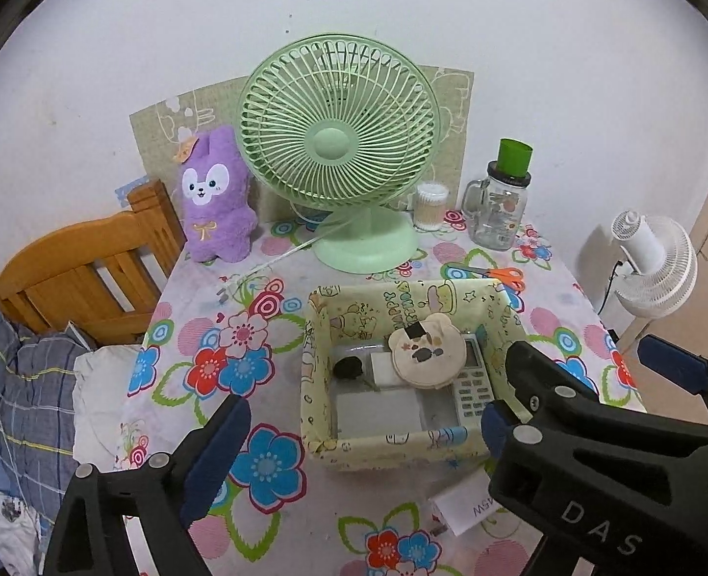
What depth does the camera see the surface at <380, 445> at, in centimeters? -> Roughly 17.8 centimeters.
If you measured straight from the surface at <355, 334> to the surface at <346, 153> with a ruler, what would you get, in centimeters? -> Roughly 18.8 centimeters.
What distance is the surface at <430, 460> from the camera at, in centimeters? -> Roughly 22.2 centimeters.
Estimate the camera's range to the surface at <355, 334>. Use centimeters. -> Roughly 32.3 centimeters.
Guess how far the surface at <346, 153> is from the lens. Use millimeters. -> Roughly 275 millimeters.
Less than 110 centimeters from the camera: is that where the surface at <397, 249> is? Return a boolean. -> True
